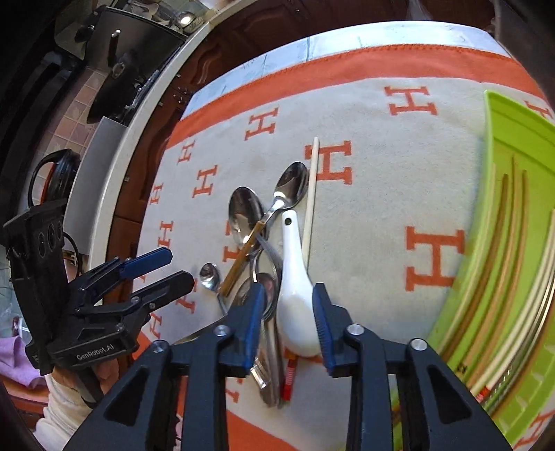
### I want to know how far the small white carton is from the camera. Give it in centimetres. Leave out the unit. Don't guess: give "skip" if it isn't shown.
skip

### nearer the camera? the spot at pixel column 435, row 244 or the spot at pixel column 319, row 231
spot at pixel column 435, row 244

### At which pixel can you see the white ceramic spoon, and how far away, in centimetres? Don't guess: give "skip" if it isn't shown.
column 295, row 288, 14.6 centimeters

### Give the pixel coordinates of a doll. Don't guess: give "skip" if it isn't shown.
skip

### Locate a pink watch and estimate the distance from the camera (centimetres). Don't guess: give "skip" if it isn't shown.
skip

